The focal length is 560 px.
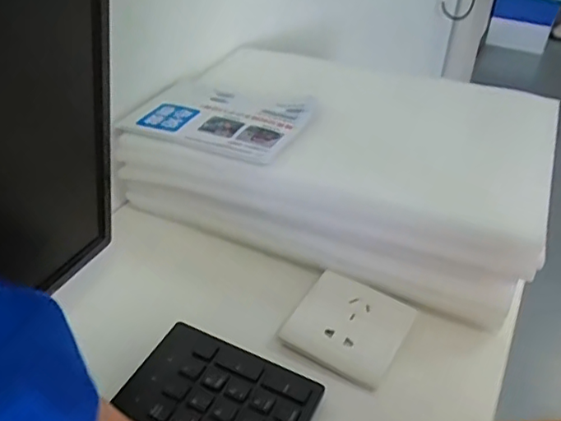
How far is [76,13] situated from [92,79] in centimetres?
3.6

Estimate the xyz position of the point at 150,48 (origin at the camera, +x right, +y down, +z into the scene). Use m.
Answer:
(-0.331, -0.416, 1.438)

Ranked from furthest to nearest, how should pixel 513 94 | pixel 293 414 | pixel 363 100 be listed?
pixel 363 100
pixel 513 94
pixel 293 414

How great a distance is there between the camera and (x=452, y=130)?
67.7cm

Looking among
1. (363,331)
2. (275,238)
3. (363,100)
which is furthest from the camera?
(363,100)

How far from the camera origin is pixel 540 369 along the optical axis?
1499 millimetres

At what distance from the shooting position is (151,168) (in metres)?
0.522

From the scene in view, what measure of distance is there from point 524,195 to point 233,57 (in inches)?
16.79

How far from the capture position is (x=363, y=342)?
44.4 cm

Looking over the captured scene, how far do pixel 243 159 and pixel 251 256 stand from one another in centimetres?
10.4

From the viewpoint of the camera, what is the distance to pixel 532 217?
79.4cm

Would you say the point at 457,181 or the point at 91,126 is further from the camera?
the point at 457,181

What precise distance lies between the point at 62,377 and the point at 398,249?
0.300 m

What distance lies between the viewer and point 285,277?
21.14 inches

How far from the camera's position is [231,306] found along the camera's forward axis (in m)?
0.500

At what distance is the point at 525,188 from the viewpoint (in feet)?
2.439

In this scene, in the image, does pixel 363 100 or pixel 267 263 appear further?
pixel 363 100

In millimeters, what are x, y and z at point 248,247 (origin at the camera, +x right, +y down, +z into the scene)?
(-31, 36, 537)

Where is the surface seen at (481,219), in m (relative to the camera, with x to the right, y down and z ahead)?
(0.291, 0.012, 0.813)

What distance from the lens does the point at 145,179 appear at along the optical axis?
0.531 meters

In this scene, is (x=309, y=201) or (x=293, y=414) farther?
(x=309, y=201)

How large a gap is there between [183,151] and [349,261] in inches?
6.88

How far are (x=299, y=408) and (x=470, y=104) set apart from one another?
0.392m
